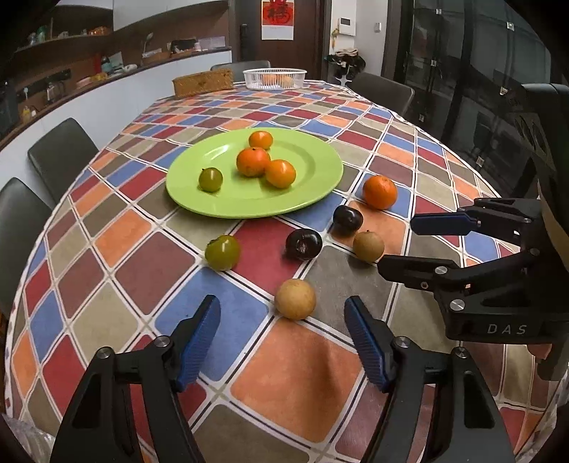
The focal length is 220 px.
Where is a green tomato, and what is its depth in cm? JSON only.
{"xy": [222, 251], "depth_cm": 16.0}
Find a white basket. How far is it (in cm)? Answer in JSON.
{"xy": [269, 77], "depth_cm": 62.8}
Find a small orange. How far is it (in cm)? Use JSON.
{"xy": [251, 161], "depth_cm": 23.3}
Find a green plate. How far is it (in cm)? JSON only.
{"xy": [242, 196], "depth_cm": 22.8}
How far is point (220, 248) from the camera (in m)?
0.160
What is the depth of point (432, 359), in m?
0.063
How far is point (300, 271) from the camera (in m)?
0.174
